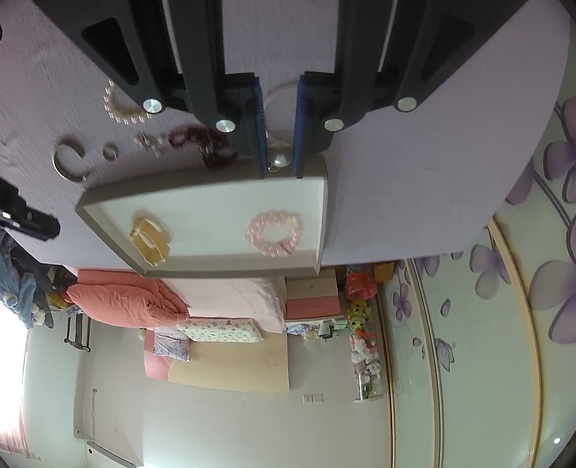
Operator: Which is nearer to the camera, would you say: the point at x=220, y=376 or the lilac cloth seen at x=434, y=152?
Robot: lilac cloth seen at x=434, y=152
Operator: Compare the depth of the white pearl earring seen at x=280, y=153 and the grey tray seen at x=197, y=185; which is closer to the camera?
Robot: white pearl earring
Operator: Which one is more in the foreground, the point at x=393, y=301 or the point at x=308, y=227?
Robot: point at x=308, y=227
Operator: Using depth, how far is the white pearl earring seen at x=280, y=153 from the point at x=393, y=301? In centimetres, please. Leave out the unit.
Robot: 193
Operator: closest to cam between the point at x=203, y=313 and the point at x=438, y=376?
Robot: point at x=438, y=376
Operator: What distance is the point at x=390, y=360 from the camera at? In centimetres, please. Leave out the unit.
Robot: 173
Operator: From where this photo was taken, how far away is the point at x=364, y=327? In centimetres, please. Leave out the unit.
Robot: 186
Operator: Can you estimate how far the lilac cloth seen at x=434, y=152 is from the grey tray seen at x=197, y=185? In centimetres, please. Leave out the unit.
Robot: 26
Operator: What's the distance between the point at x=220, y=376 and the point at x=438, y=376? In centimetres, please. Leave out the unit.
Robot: 175
